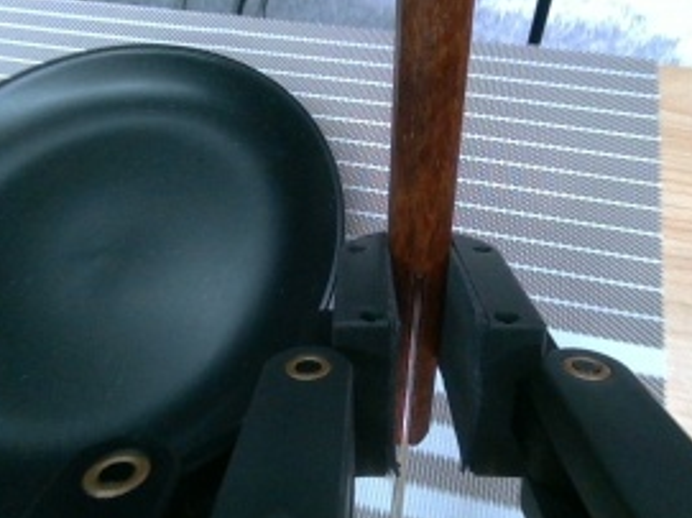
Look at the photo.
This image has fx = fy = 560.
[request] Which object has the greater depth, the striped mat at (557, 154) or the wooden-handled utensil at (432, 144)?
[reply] The striped mat
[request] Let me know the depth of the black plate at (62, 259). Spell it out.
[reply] Twenty-four centimetres
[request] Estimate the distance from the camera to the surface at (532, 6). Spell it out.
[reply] One hundred ten centimetres
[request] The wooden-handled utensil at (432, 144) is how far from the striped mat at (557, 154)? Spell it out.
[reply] Eighteen centimetres
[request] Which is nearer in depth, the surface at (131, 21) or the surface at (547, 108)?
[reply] The surface at (547, 108)
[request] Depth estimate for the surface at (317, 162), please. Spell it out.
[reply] Twenty-three centimetres
